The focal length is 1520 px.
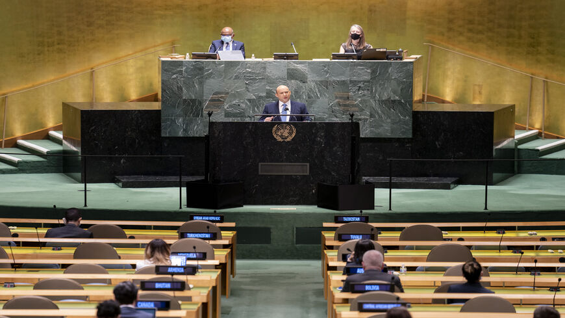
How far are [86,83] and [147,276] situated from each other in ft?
71.8

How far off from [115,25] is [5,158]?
6008 mm

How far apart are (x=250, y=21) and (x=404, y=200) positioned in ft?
42.1

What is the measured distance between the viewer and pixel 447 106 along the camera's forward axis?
28.1m

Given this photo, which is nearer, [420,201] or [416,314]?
[416,314]

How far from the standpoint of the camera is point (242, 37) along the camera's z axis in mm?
35406

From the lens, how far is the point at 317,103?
1050 inches

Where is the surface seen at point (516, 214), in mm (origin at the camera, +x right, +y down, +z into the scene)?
(3292, 776, 21406)

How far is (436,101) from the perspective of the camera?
3459cm

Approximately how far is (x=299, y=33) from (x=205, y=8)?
2236 mm

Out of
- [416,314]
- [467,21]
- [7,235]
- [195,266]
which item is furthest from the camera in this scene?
[467,21]

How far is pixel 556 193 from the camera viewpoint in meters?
25.0

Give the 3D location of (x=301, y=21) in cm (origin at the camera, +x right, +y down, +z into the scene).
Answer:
(43, -319, 3525)

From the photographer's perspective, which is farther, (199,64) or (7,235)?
(199,64)

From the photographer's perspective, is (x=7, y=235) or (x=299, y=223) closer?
(x=7, y=235)

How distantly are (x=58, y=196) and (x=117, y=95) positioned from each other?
11.1 metres

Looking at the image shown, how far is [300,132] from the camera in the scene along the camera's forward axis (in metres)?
22.3

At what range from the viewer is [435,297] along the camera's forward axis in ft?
39.3

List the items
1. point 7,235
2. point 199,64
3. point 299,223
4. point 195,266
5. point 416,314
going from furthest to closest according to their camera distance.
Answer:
point 199,64, point 299,223, point 7,235, point 195,266, point 416,314

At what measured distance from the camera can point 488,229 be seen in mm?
20766

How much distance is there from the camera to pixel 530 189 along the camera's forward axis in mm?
26094

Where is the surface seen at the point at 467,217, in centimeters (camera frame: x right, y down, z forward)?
(259, 82, 2123)

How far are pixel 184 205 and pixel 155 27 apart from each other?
532 inches
